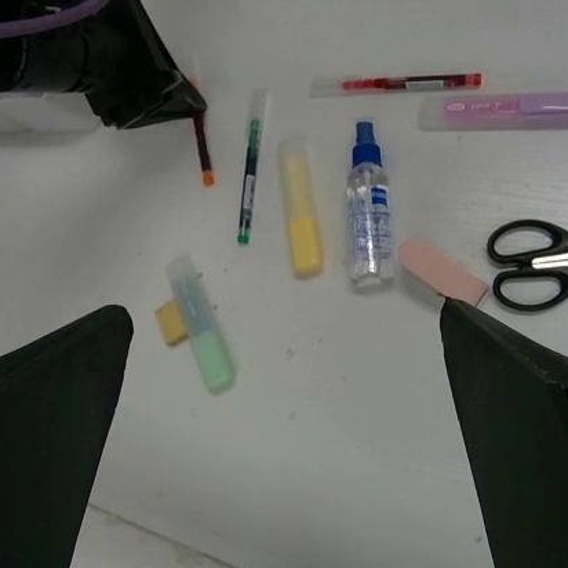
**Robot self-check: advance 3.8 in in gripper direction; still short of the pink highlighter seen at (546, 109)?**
Yep.

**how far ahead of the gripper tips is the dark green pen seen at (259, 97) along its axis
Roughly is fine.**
13 in.

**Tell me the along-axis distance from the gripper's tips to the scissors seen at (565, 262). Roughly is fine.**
6 in.

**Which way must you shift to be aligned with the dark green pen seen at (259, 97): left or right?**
Left.

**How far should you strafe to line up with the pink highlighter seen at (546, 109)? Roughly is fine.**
Right 7 in.

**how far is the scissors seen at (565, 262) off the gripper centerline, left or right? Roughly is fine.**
Right 7 in.

